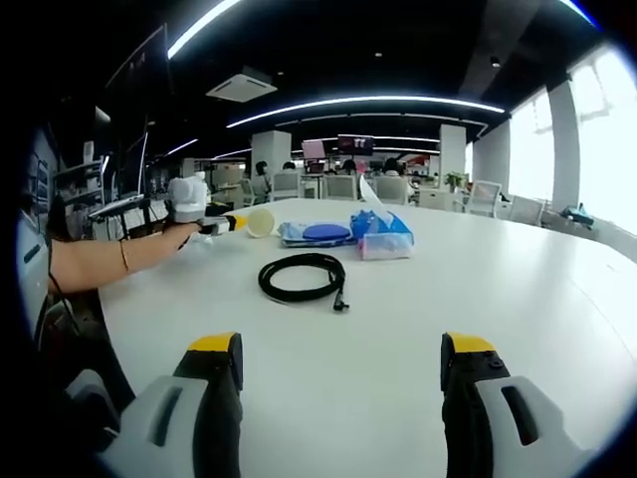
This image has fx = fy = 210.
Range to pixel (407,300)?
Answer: ~25.4 centimetres.
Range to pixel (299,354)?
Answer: ~17.1 centimetres.
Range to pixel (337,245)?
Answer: ~45.0 centimetres.
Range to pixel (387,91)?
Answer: ~350.6 centimetres.
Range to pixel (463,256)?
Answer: ~39.3 centimetres.
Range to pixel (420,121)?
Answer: ~497.5 centimetres.
